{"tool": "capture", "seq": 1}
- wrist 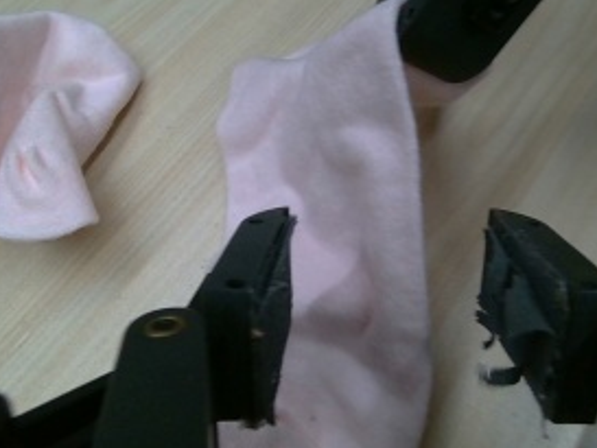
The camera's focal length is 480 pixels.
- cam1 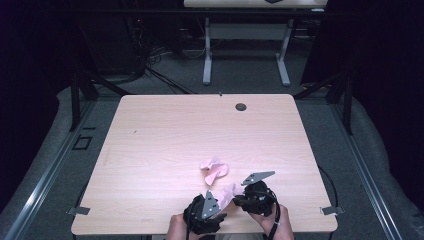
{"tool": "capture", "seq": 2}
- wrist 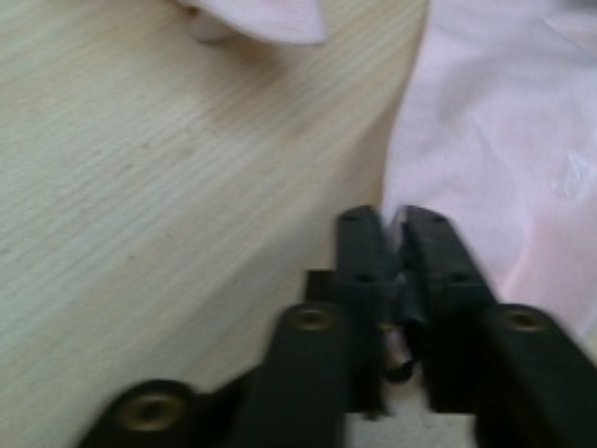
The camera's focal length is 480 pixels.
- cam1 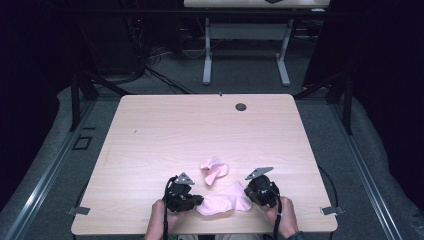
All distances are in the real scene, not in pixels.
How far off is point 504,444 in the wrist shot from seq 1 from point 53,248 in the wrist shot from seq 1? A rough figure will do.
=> That's roughly 149mm.
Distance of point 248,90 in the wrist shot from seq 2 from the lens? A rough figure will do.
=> Looks like 132mm.
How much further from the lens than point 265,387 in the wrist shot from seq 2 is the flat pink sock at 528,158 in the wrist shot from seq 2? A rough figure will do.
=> The flat pink sock at 528,158 in the wrist shot from seq 2 sits 62mm further back.
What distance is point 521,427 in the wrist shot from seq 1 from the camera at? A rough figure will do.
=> Roughly 115mm.
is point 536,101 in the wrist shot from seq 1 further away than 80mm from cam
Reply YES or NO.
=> YES
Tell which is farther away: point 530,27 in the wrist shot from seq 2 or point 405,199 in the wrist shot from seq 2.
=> Point 530,27 in the wrist shot from seq 2 is deeper.
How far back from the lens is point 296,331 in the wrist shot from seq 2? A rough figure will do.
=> 69mm, roughly.
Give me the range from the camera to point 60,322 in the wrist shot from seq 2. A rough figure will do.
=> Roughly 105mm.
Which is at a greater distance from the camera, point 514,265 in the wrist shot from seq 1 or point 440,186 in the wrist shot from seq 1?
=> Looks like point 440,186 in the wrist shot from seq 1.
